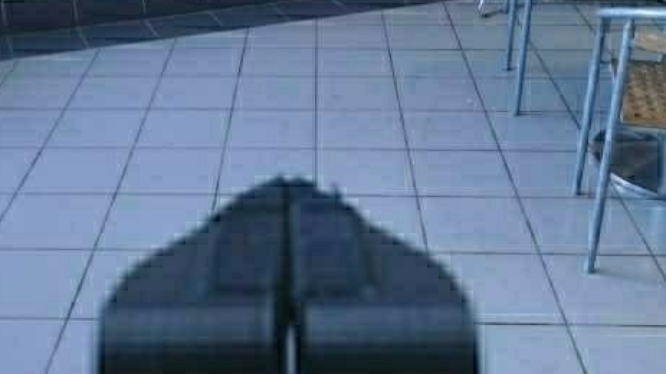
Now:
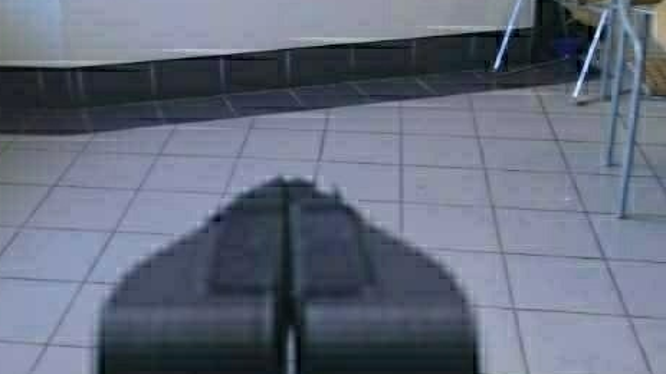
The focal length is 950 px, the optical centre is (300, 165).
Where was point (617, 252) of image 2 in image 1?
[511, 144]
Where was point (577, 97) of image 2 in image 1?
[481, 9]
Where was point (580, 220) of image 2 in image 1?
[479, 118]
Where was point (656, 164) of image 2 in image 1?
[551, 67]
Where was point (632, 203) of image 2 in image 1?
[527, 102]
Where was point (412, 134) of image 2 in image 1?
[327, 48]
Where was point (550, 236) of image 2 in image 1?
[452, 134]
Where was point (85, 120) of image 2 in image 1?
[11, 46]
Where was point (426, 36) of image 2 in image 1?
out of view
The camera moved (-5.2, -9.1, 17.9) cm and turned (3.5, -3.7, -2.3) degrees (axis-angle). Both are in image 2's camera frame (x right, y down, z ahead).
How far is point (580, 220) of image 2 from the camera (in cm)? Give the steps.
Match in image 1: (479, 118)
Lens distortion: small
Corrected for the turn = (479, 118) rotated by (-3.5, 3.7, 2.3) degrees = (544, 184)
Disparity in x = 544 - 580 = -36 px
Pixels from centre = 544 - 300 = 244 px
Depth = (focal length * move right - pixels from centre * move ahead) / disparity = (950 * (-5.2) - 244 * 17.9) / (-36) = (-4940 - 4367.6) / (-36) = -9307.6 / (-36) = 258.5 cm
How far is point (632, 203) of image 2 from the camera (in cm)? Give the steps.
Match in image 1: (527, 102)
Lens distortion: small
Corrected for the turn = (527, 102) rotated by (-3.5, 3.7, 2.3) degrees = (594, 170)
Disparity in x = 594 - 632 = -38 px
Pixels from centre = 594 - 300 = 294 px
Depth = (focal length * move right - pixels from centre * move ahead) / disparity = (950 * (-5.2) - 294 * 17.9) / (-38) = (-4940 - 5262.6) / (-38) = -10202.6 / (-38) = 268.5 cm
